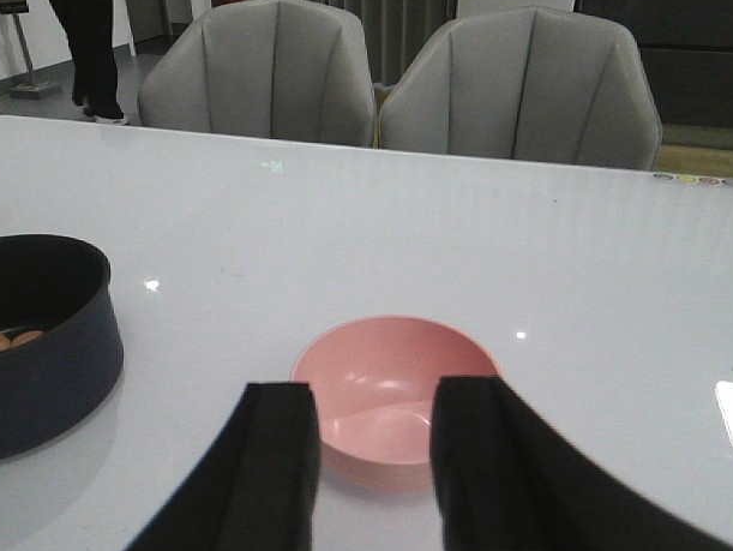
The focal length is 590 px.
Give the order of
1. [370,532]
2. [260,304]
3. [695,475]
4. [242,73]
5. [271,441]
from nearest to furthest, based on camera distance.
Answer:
[271,441], [370,532], [695,475], [260,304], [242,73]

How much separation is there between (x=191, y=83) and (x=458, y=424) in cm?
122.0

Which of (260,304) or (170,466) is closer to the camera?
(170,466)

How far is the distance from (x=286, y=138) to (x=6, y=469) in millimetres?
949

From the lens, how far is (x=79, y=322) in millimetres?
384

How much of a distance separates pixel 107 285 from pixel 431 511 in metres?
0.26

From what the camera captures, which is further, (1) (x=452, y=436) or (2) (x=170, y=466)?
(2) (x=170, y=466)

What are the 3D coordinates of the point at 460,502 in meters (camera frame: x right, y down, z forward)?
(0.014, 0.033, 0.088)

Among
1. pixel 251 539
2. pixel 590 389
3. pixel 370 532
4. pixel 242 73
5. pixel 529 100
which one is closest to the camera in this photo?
pixel 251 539

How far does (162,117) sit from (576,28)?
0.80m

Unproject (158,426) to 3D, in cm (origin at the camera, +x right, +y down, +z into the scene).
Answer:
(-14.5, 10.5, 41.6)

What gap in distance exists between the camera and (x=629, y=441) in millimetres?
407

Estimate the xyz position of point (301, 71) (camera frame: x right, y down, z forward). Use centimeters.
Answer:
(-13.0, -40.9, 117.6)

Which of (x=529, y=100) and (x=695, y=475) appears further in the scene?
(x=529, y=100)

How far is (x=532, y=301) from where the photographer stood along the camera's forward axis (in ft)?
1.80

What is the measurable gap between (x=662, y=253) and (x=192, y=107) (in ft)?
3.07

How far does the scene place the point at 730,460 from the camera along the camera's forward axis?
0.39 m

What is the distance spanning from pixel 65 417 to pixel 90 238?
12.24 inches

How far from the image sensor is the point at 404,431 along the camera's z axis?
0.40m

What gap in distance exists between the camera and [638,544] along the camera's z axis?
0.07 metres

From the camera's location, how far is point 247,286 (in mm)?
572

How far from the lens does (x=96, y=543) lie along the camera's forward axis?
1.120 feet

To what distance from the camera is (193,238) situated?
0.66 m
